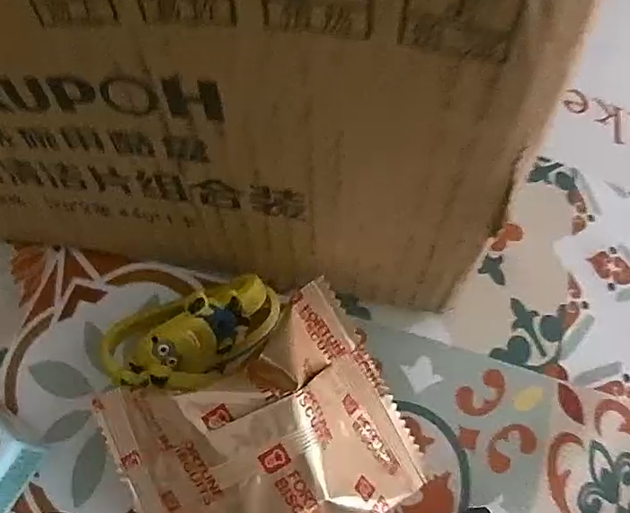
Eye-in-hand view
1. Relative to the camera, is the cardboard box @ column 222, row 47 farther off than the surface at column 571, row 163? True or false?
false
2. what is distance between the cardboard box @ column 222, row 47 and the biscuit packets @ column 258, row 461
0.092 metres
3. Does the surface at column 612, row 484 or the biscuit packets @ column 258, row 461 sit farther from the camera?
the surface at column 612, row 484
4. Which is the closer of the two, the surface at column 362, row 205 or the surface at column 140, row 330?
the surface at column 362, row 205
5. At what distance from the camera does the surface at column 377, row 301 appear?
0.181 metres
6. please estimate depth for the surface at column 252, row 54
0.091 metres
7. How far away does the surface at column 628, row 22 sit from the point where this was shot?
0.269 metres
